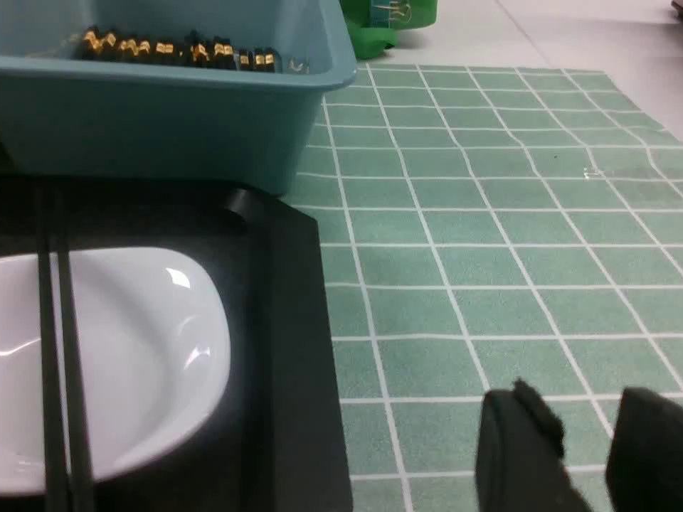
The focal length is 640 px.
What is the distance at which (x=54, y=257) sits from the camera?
306 mm

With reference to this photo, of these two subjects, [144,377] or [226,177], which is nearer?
[144,377]

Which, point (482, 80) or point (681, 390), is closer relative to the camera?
point (681, 390)

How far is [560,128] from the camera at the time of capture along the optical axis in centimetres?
53.6

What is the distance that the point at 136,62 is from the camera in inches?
20.96

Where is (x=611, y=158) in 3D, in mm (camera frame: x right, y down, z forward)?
(207, -75, 502)

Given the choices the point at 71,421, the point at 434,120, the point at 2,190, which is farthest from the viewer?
the point at 434,120

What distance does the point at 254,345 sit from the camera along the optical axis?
0.997 feet

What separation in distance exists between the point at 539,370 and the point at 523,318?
1.44 inches

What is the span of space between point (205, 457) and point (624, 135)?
438 mm

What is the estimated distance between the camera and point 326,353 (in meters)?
0.273

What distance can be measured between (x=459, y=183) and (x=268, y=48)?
9.86 inches

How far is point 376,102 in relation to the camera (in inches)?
21.39

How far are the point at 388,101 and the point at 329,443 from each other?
37.0 centimetres

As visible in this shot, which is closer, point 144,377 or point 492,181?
point 144,377

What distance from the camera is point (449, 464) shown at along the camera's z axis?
10.66 inches

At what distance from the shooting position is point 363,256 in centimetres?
37.6

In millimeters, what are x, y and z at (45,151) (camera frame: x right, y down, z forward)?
(-172, -61, 377)

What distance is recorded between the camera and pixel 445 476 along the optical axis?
26.6cm

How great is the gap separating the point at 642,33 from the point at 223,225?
0.603 m

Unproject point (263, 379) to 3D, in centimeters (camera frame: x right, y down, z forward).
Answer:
(-3.3, 5.2, 26.8)

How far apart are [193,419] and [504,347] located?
0.545ft

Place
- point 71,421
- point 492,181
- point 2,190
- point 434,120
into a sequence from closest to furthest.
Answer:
point 71,421, point 2,190, point 492,181, point 434,120
